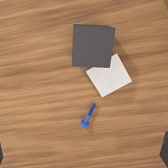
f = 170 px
<question>how far should the hand go to the side and up or down to be in front of the cube at 92,45</question>
<answer>2 cm right, then 5 cm up.</answer>
<question>Figure out whether the tile at 109,76 lies left or right of the hand.</question>
<answer>Right.</answer>
<question>does the gripper need to shift left to line up with the bolt at 85,121
Yes or no?</question>
<answer>No.</answer>
<question>Determine if the end effector, advanced 4 cm along its pointing direction, would still be short of the cube at 92,45. Yes or no?</question>
<answer>Yes.</answer>
